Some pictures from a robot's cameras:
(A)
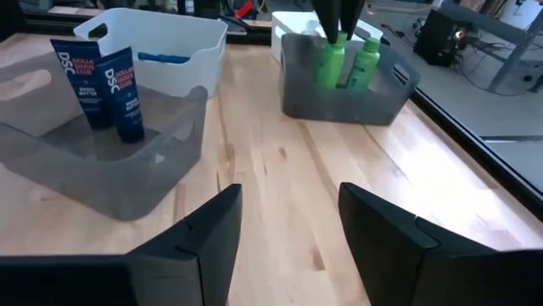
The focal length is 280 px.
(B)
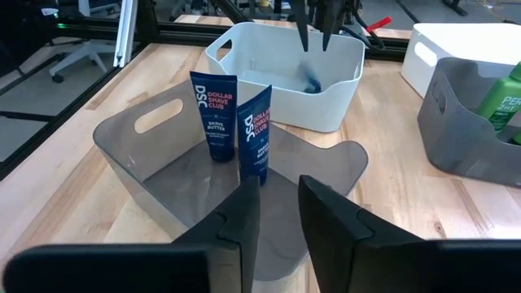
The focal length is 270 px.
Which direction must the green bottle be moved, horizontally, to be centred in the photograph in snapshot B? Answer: Left
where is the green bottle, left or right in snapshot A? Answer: Right
